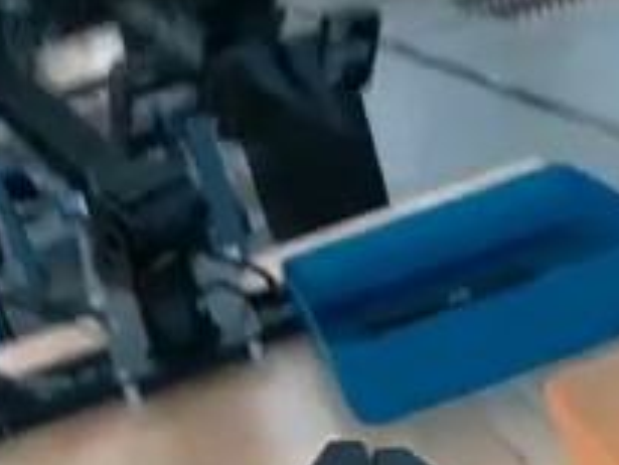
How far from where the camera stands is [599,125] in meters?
3.52

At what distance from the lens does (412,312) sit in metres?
0.78

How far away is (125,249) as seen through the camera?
2.511 ft

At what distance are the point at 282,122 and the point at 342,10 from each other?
0.320 feet

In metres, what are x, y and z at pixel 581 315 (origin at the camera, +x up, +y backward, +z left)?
(-0.057, -0.667, -0.184)

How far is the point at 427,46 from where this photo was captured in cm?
496.6

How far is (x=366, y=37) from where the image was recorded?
25.13 inches

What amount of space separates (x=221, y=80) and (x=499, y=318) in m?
0.24

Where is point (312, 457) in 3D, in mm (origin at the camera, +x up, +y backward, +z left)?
(-151, -648, -2)

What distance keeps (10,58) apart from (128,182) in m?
0.17

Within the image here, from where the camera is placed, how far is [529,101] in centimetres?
387.7

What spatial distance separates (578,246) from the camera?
811 millimetres

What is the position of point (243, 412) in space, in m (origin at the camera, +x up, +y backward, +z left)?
(-0.135, -0.727, 0.050)

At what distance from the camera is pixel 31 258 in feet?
6.84

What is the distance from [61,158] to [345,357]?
298mm

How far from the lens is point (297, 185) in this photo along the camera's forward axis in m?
2.54
